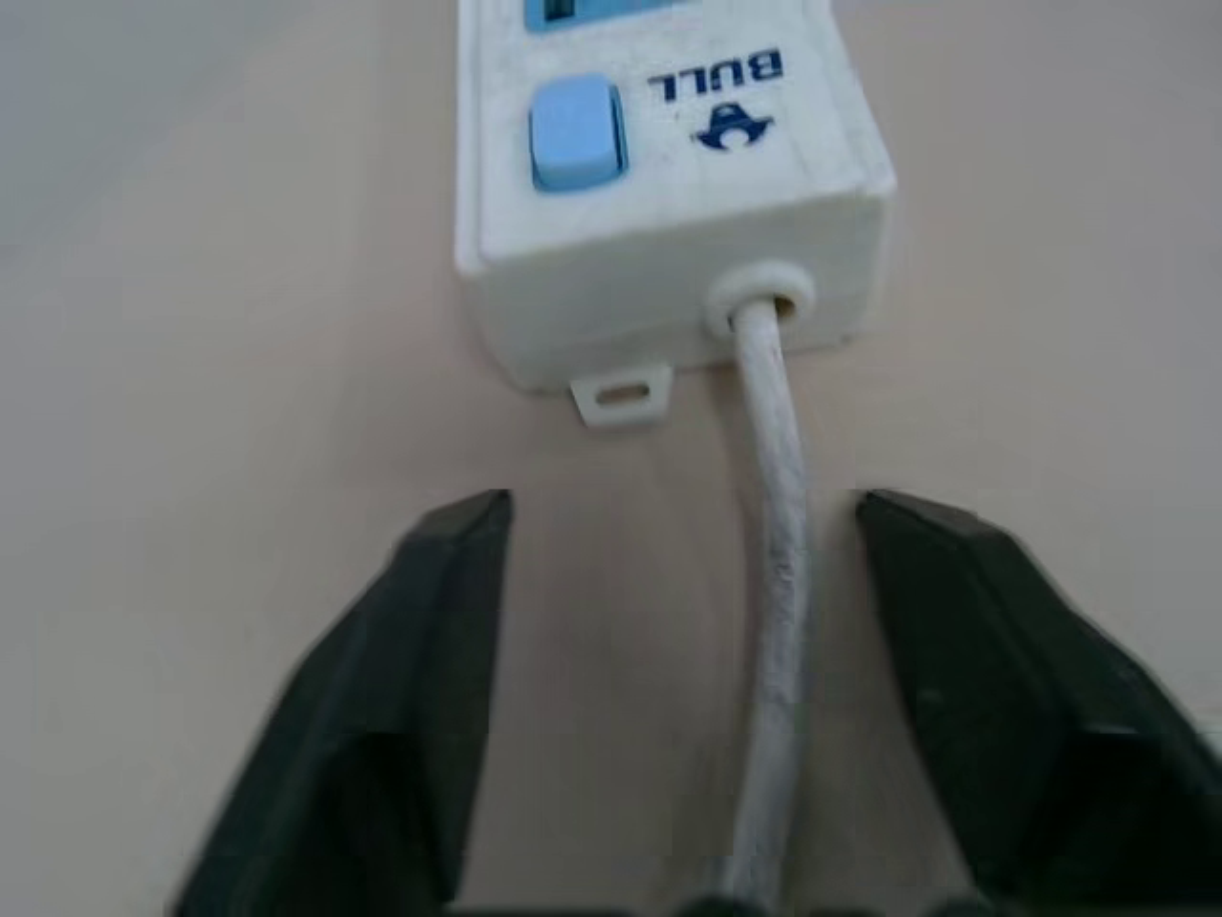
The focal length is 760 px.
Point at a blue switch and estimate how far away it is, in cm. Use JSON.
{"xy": [573, 132], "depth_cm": 10.3}
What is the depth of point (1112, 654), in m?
0.065
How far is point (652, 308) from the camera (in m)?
0.109
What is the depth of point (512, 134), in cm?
11.0
